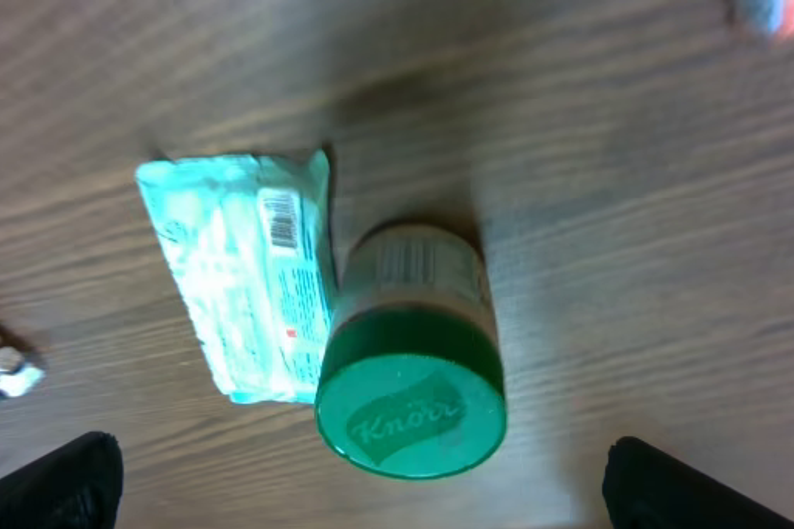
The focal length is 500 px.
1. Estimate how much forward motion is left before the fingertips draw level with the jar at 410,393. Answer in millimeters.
The gripper's remaining advance to be level with the jar at 410,393 is 59mm.
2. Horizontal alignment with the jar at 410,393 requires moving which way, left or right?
With the gripper as reference, the jar at 410,393 sits to the right.
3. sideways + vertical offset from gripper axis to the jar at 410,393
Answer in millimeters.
Aligning the claw with the jar at 410,393 in the gripper's own frame takes 14mm to the right and 30mm down.
